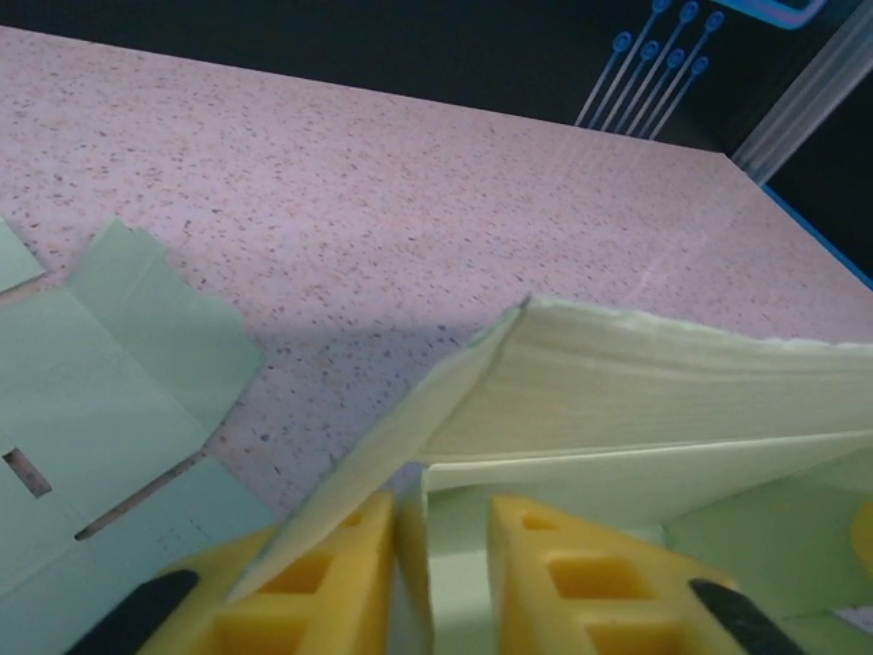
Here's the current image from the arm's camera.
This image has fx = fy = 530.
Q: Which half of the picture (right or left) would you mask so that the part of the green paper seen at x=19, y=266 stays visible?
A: right
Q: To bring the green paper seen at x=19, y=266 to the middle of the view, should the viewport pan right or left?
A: left
